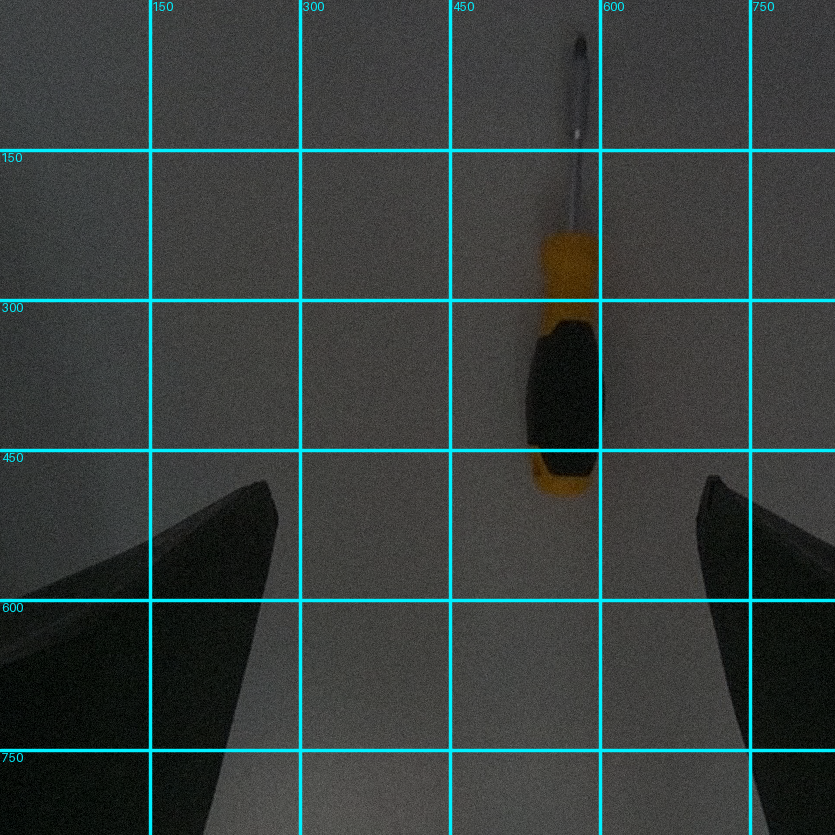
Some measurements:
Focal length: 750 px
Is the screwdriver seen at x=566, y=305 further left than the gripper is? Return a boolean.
false
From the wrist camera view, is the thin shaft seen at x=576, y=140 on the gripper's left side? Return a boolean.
false
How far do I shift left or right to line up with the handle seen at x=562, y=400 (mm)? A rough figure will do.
right 30
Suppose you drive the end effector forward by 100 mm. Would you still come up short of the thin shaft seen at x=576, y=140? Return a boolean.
true
